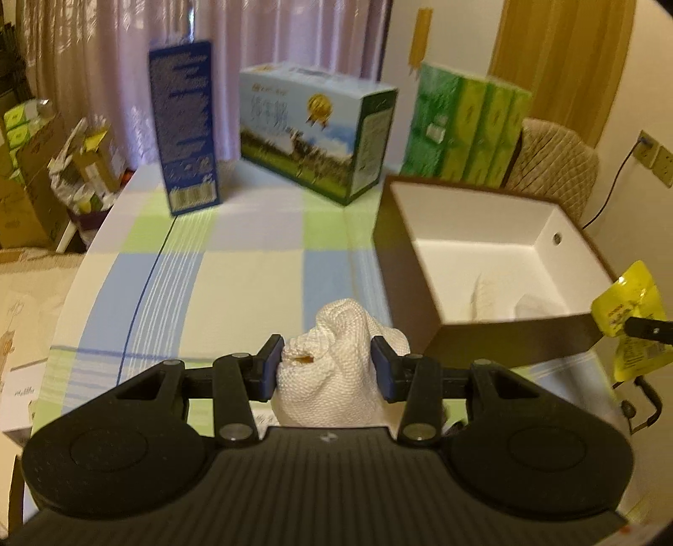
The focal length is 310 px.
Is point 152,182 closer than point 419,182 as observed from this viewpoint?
No

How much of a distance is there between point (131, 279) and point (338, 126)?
384mm

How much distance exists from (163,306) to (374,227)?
0.323 m

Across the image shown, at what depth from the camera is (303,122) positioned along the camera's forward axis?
0.487 metres

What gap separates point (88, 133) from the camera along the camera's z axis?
802 mm

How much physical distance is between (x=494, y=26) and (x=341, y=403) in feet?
2.543

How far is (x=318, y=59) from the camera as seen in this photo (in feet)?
3.807

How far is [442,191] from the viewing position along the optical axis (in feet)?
1.412

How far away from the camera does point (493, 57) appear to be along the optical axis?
50.7cm

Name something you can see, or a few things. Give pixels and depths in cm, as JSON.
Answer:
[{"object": "box", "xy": [395, 261], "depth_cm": 37.2}, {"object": "crumpled white paper towel", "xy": [340, 360], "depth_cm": 12.7}]

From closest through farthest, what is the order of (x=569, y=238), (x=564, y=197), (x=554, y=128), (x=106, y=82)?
(x=569, y=238)
(x=554, y=128)
(x=564, y=197)
(x=106, y=82)

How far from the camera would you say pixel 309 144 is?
1.661ft

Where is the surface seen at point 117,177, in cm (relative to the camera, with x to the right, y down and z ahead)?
(-72.8, -30.9, 87.3)

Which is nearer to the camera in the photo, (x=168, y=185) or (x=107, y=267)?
(x=107, y=267)

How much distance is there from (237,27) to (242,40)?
71 millimetres

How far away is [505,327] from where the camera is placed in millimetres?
253

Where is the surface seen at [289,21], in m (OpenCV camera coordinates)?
(-0.171, -1.064, 1.043)

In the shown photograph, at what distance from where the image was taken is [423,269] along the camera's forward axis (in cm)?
28.6
